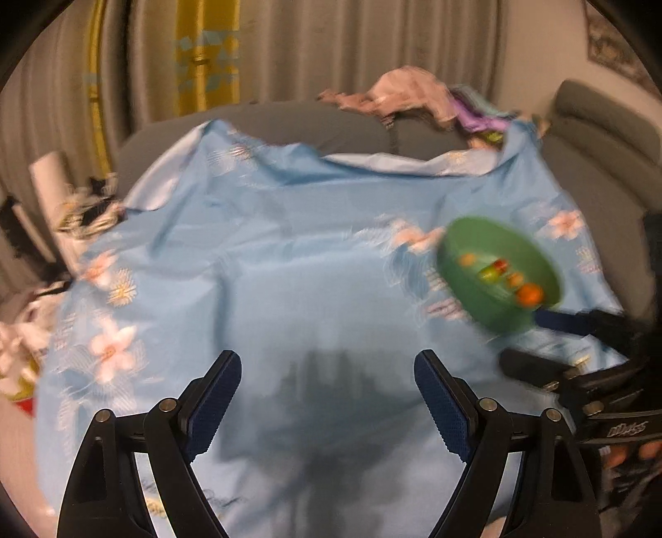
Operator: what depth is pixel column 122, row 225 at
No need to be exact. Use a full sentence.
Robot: The camera is separated from pixel column 122, row 225 by 17 inches.
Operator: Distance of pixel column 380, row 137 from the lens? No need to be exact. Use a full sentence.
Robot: From the viewpoint of this photo, pixel column 380, row 137 is 23 inches away.
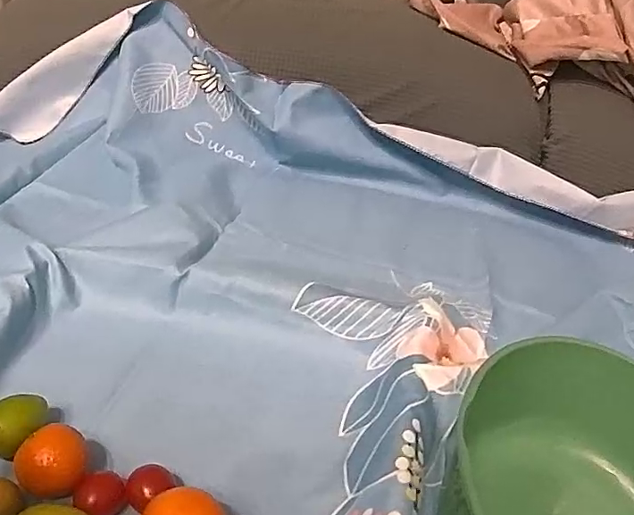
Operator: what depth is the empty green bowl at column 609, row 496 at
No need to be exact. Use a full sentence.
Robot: The camera is separated from the empty green bowl at column 609, row 496 by 12 inches.
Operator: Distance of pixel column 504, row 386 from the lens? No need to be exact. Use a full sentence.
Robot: From the viewpoint of this photo, pixel column 504, row 386 is 12 inches away.
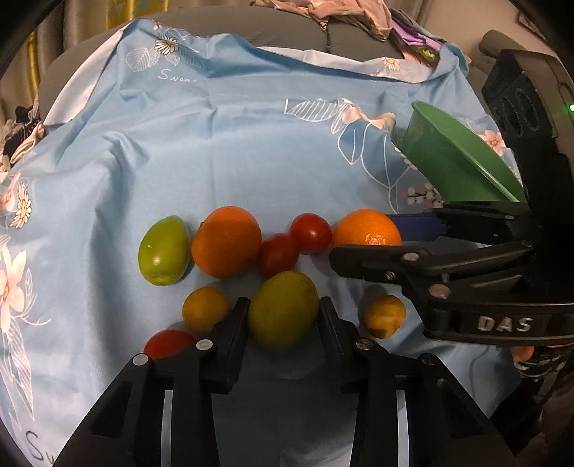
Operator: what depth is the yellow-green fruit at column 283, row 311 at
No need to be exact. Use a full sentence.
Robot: The camera is separated from the yellow-green fruit at column 283, row 311 by 4 inches.
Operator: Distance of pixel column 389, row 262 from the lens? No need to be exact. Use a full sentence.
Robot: From the viewpoint of this photo, pixel column 389, row 262 is 4 inches away.
